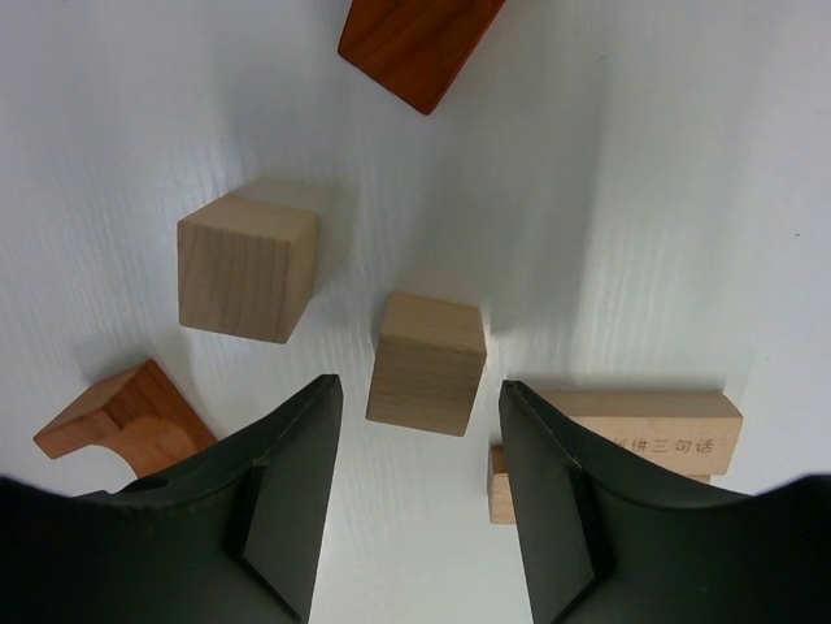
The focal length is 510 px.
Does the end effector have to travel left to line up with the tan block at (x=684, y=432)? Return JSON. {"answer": false}
